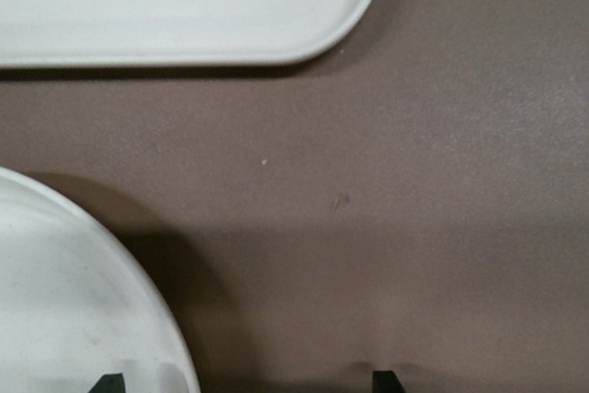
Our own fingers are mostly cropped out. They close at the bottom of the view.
Would you say the plate at pixel 35,324 is less than 4 cm from the gripper's fingertips? No
